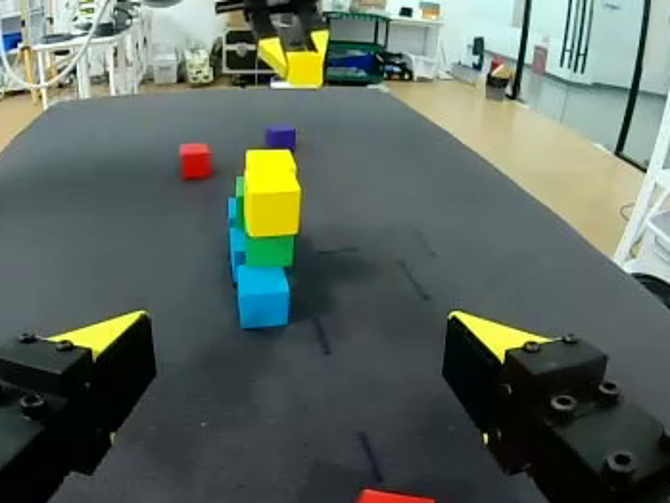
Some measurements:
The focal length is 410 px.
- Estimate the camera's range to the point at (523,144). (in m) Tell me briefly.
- Around 2.816 m.
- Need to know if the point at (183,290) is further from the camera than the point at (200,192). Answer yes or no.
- No.
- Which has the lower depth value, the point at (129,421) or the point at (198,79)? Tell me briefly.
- Should be the point at (129,421).
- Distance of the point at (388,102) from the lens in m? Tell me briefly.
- Estimated at 0.712 m.
